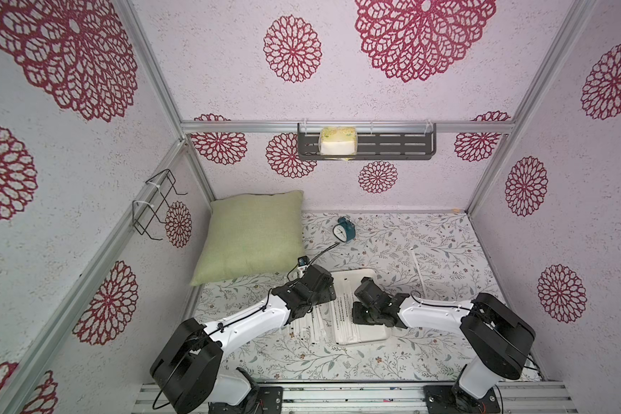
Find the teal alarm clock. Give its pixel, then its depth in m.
(344, 229), 1.083 m
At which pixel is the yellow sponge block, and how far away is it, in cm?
(337, 141), 92.3 cm
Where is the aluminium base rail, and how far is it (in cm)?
(517, 400), 77.1 cm
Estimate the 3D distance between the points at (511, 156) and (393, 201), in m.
0.485
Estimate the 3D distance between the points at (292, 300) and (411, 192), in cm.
83.5
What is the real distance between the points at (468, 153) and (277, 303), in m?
0.956
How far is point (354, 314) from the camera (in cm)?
81.0
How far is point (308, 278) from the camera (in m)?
0.662
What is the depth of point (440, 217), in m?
1.227
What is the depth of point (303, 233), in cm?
116.2
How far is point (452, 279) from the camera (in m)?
1.020
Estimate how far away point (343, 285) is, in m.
0.991
